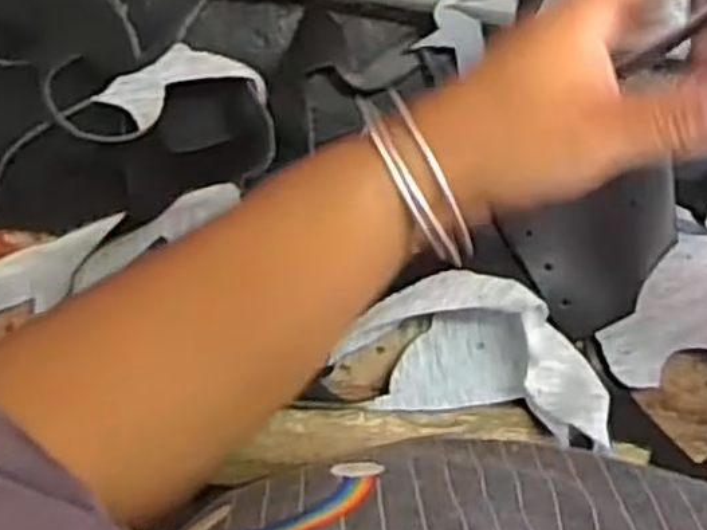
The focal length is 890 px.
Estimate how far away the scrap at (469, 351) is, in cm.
43.7
